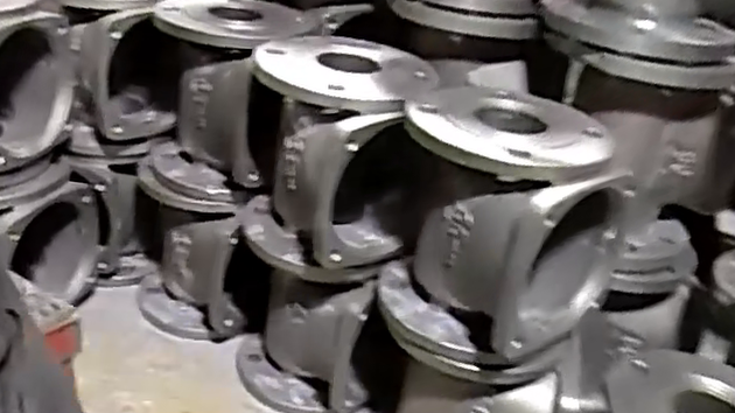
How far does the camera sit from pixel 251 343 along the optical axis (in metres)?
0.962

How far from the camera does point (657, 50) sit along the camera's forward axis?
70.2 centimetres

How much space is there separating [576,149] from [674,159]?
0.215 m

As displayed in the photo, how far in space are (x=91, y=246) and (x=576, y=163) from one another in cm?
66.7

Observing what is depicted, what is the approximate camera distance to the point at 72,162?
95.9cm

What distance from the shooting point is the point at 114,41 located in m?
0.882

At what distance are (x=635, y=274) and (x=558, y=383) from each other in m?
0.149

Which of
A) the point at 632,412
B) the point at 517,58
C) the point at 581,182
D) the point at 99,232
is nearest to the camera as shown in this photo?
the point at 581,182

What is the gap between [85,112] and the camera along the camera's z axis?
3.143 ft

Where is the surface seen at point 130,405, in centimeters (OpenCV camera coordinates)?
(-26.6, 22.3, 88.0)

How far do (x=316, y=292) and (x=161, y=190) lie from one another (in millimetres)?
230

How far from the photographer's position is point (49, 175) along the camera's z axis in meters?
0.945

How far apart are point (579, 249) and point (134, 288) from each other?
619 mm

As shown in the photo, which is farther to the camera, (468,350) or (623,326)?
(623,326)

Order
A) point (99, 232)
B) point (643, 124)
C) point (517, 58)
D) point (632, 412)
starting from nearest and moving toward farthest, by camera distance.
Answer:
1. point (632, 412)
2. point (643, 124)
3. point (517, 58)
4. point (99, 232)

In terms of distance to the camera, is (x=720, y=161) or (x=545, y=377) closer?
(x=545, y=377)

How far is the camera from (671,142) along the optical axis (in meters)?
0.786

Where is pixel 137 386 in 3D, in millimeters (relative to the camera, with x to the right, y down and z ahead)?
(-267, 209, 911)

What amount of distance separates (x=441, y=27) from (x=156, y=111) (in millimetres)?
391

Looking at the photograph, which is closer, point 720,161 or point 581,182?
point 581,182

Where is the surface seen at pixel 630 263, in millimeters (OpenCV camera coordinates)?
(265, 57, 793)

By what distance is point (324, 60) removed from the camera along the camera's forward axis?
76.2cm

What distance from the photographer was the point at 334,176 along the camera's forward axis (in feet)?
2.291
